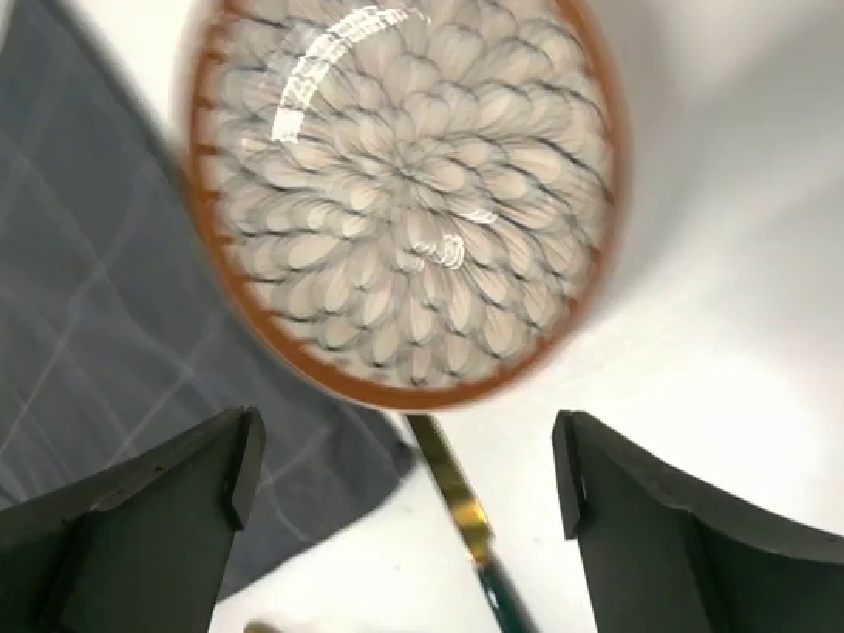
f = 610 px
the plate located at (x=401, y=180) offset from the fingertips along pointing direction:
155 mm
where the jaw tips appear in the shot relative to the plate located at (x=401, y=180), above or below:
below
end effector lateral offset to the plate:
left: 8 mm
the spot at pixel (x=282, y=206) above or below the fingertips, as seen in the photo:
above
